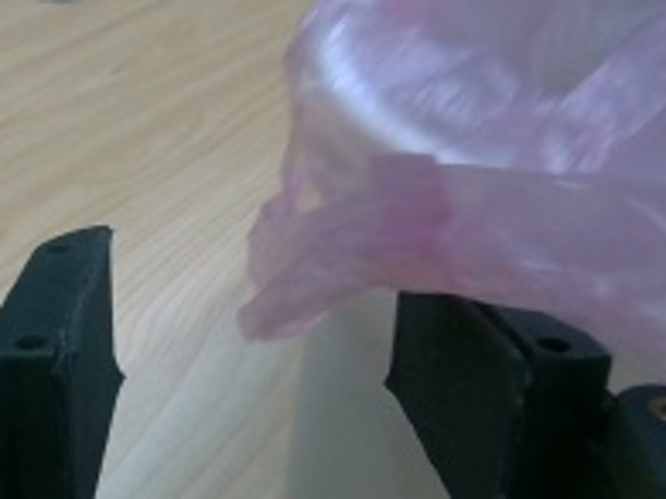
How far from the camera would you say the surface at (49, 394) is?
Around 7.6 cm.
Give the depth of the surface at (233, 384) relative to the camera.
Around 26.1 cm.
Quick one: depth of the surface at (251, 66)?
Around 41.1 cm.
